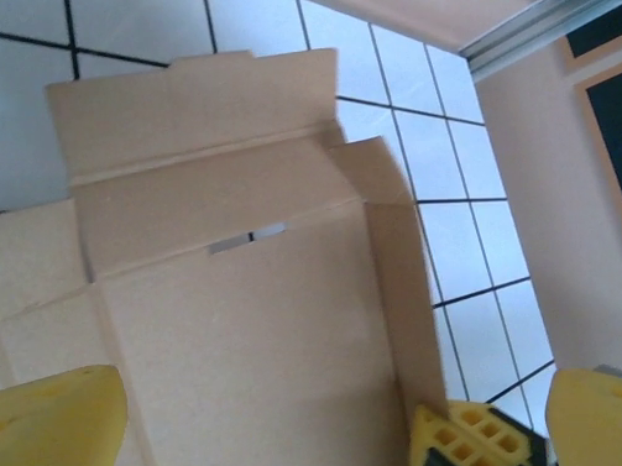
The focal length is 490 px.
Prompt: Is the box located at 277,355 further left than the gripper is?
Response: Yes.

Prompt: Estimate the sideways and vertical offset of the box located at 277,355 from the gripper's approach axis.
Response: 0.028 m left, 0.102 m down.

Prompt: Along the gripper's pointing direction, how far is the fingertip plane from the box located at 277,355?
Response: About 0.121 m.

